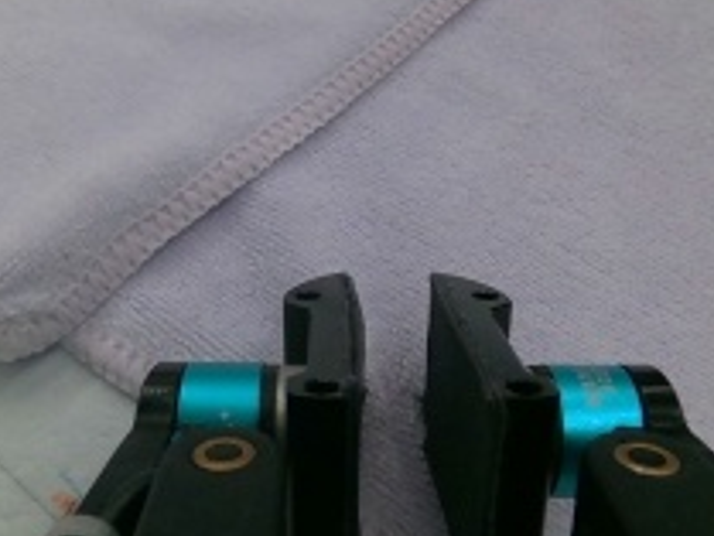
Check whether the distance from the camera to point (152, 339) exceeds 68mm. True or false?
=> True
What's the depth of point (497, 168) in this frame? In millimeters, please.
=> Its depth is about 140mm.
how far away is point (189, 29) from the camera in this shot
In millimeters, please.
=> 149mm from the camera.
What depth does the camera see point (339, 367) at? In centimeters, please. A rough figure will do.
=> 8cm or so.
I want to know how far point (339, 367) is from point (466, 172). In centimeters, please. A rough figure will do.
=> That's roughly 7cm.
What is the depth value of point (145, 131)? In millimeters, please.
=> I'd estimate 132mm.
